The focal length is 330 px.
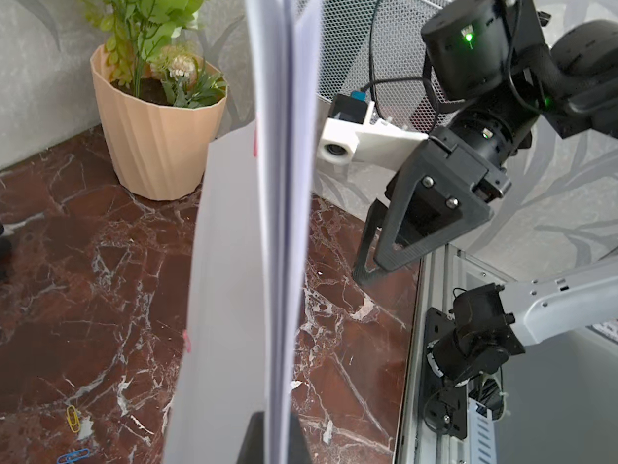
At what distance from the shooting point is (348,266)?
24.97 inches

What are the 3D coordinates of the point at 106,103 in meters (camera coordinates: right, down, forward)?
(-0.285, -0.168, 0.442)

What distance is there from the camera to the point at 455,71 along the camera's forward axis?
0.911ft

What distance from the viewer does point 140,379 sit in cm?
37.4

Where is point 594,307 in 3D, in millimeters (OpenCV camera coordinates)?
(317, 80, 408)

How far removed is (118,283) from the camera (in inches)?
17.35

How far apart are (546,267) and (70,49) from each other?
101.3 centimetres

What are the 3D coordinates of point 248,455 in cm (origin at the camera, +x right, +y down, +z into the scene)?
(-1.4, 4.8, 7.4)

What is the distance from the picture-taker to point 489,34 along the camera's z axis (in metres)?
0.261

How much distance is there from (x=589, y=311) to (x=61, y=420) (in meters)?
0.593

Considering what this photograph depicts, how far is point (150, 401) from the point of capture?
1.196 ft

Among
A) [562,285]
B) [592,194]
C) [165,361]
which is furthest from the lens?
[592,194]

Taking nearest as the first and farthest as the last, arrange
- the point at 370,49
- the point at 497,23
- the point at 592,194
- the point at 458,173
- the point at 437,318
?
the point at 458,173 < the point at 497,23 < the point at 370,49 < the point at 437,318 < the point at 592,194

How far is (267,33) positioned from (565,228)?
32.43 inches

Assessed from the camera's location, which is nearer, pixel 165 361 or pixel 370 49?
pixel 165 361

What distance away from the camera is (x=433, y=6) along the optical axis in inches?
21.15

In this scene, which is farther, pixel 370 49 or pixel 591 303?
pixel 370 49

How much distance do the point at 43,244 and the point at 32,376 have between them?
18.3 centimetres

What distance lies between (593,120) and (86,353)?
53.1cm

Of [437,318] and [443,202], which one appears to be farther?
[437,318]

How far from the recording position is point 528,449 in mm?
514

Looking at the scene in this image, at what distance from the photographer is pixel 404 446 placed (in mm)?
448

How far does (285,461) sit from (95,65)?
0.561m
